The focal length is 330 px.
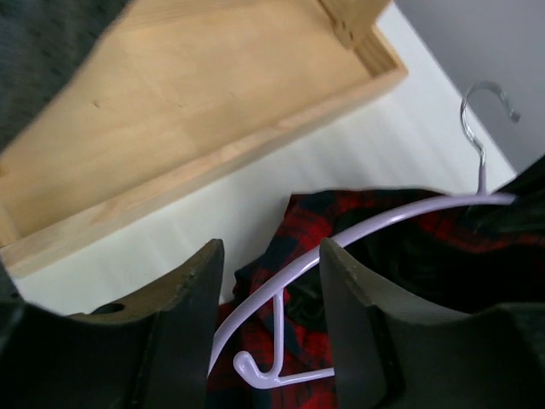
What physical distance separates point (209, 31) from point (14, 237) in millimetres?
349

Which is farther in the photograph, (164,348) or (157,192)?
(157,192)

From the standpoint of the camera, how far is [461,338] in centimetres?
4.3

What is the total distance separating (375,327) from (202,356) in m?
0.06

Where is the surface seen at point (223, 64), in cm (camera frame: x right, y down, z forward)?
(-7.0, -18.6, 46.1)

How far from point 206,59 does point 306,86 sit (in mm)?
149

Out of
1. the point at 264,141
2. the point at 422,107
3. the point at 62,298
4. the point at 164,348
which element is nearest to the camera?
the point at 164,348

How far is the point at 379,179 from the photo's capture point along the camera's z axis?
1.653 ft

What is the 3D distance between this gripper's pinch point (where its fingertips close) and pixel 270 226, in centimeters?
25.8

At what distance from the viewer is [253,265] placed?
0.32 meters

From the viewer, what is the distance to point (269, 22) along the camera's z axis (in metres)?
0.52

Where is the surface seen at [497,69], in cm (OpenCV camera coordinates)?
(44.0, -25.8, 66.3)

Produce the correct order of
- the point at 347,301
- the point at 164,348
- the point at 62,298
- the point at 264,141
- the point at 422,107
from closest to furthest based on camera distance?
the point at 164,348 < the point at 347,301 < the point at 62,298 < the point at 264,141 < the point at 422,107

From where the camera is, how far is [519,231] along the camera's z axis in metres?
0.25

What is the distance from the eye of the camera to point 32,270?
0.981ft

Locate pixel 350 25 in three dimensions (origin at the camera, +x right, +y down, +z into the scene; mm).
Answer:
(122, -283, 544)

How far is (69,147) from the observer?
0.35 m

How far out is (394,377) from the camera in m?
0.06

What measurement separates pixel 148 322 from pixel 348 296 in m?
0.05

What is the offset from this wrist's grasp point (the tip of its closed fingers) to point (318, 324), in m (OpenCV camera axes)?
(0.043, 0.100, 0.170)

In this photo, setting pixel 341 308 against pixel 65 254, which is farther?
pixel 65 254

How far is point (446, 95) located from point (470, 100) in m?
0.12

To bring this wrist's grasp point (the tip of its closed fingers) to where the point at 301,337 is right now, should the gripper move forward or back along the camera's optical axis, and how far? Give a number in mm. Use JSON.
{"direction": "forward", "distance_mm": 157}

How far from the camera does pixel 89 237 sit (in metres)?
0.31

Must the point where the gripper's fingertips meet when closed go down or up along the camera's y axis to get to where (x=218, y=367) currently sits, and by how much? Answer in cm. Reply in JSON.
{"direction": "down", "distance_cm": 13.8}

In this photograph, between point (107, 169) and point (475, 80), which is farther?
point (475, 80)

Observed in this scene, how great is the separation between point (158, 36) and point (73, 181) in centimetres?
22.4
